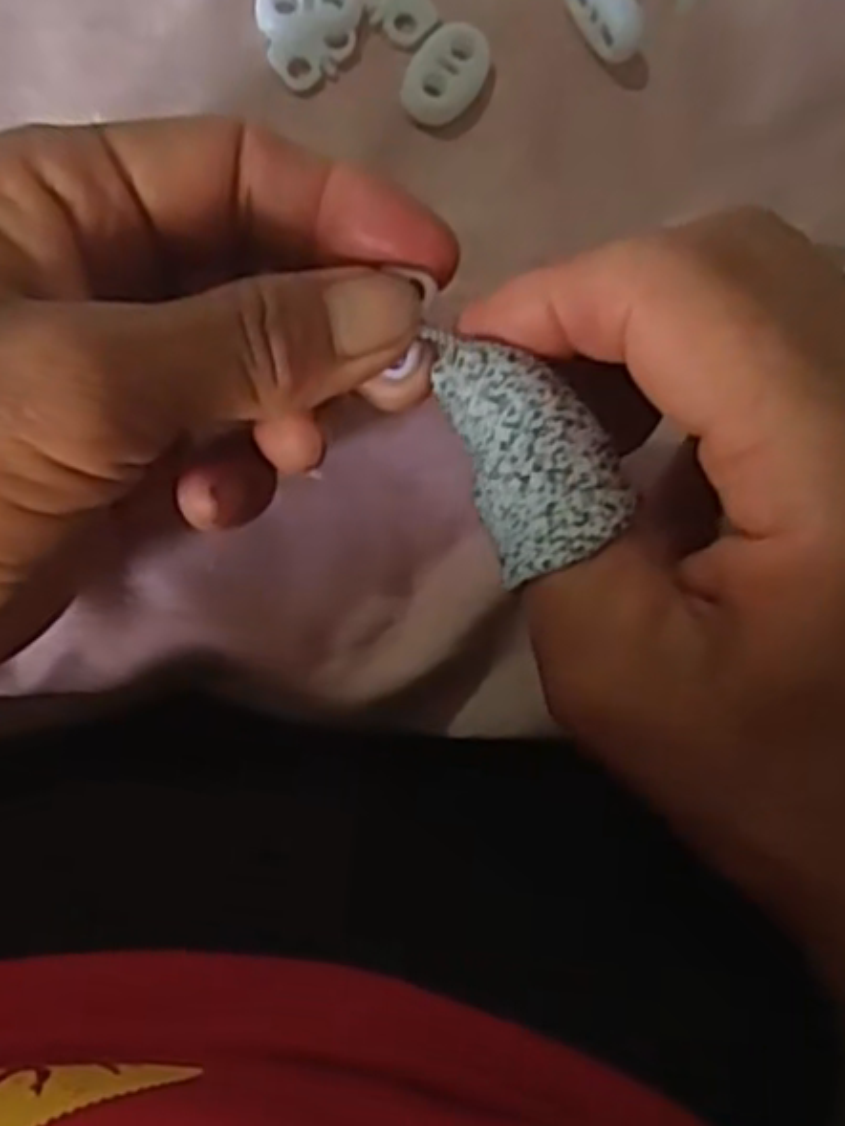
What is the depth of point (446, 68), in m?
0.247
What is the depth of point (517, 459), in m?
0.185
